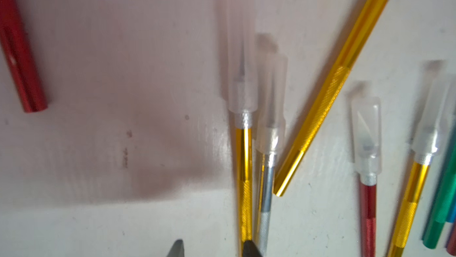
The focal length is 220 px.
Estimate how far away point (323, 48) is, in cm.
9.7
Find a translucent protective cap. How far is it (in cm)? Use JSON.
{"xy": [241, 30], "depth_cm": 8.7}
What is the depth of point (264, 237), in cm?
12.8
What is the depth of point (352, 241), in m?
0.154
